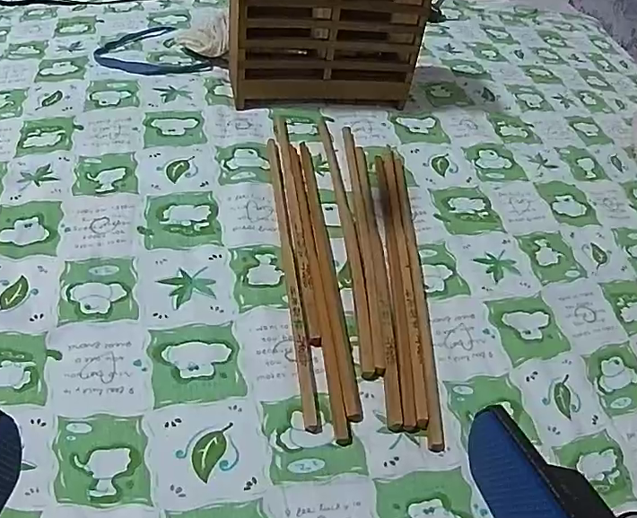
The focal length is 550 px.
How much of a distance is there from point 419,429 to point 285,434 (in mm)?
64

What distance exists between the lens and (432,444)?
245 millimetres

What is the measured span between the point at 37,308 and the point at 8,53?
0.31 metres

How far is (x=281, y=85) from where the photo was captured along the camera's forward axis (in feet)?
1.33

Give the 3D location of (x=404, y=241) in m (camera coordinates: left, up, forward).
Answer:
(-0.052, 0.011, 0.332)

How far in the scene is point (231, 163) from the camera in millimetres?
361

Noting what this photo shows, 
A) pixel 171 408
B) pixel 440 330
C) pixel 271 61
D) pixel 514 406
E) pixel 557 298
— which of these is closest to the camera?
pixel 171 408

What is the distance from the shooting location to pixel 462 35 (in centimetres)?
56.8

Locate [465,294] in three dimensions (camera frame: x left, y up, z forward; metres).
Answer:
(-0.086, -0.021, 0.315)

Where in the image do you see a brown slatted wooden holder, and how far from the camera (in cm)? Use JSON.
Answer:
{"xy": [329, 5], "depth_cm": 36.4}

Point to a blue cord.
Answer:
(147, 51)

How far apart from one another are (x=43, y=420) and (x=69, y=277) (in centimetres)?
8.7

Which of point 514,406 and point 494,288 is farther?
point 494,288

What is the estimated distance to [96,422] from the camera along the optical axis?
22.8 centimetres

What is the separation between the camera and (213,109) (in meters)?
0.40

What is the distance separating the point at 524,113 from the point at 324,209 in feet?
0.80

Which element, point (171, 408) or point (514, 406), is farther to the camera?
point (514, 406)

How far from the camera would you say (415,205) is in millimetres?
363

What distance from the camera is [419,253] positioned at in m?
0.33
